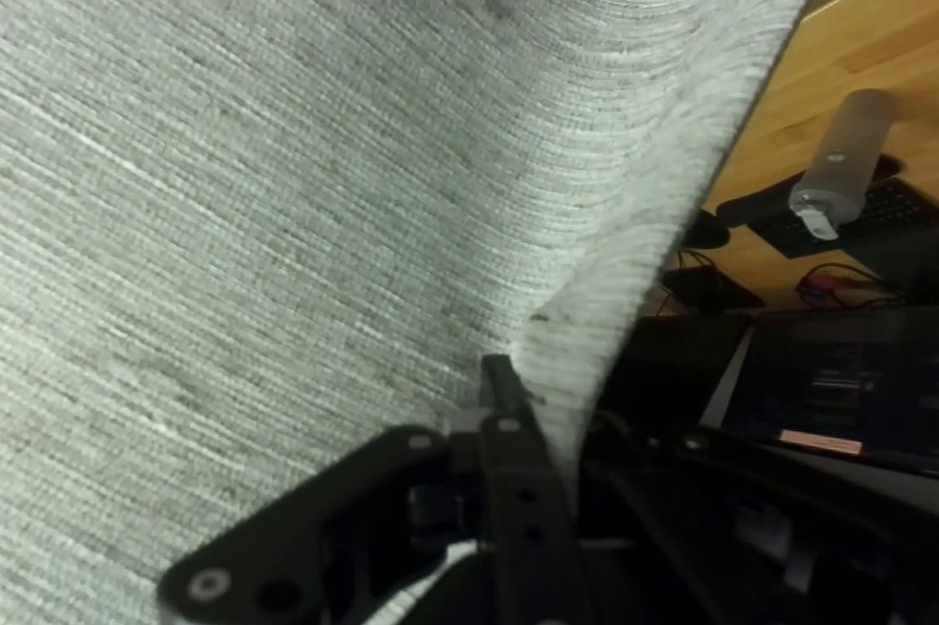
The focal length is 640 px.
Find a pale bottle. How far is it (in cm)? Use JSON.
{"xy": [845, 157], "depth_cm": 97.3}
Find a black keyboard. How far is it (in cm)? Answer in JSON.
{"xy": [895, 211], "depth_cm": 121.5}
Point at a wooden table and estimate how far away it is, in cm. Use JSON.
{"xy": [875, 52], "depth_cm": 93.6}
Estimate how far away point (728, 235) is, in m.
1.60
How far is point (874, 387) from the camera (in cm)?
120.3
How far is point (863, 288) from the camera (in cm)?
150.0
